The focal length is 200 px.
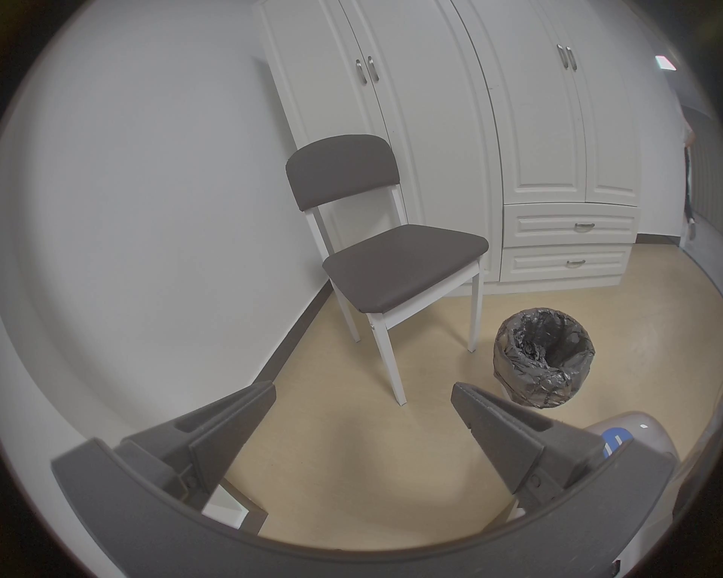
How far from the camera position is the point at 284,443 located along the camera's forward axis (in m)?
0.544

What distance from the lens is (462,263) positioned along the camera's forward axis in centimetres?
40.8

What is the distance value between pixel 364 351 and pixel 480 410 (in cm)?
79.1

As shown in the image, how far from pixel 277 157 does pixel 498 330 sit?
4.089 ft

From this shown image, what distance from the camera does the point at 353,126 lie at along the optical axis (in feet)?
2.041

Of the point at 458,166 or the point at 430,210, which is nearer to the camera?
the point at 458,166

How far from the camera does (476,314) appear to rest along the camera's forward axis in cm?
56.2

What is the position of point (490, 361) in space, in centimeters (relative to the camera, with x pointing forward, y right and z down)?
(60.0, 46.4, 25.8)

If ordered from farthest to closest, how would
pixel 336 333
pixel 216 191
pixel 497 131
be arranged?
pixel 336 333, pixel 216 191, pixel 497 131

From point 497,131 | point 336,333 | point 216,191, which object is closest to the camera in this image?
point 497,131

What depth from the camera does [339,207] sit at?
84.6 cm

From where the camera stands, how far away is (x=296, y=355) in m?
0.910

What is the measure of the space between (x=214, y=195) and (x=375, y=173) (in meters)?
0.609

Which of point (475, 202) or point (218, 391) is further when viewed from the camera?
point (475, 202)

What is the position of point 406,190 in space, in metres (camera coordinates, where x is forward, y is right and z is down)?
(0.723, 0.184, -0.397)

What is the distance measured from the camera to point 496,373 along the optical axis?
0.427 meters

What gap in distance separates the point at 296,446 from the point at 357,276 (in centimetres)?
60.3

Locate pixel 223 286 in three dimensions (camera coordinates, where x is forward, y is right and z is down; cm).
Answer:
(64.0, -51.2, -1.1)

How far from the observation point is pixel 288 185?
976 millimetres

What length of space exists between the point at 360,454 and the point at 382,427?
4.22 inches

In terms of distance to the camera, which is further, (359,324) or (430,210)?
(359,324)

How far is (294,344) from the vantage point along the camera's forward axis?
0.958 meters

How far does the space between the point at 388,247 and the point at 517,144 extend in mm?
634
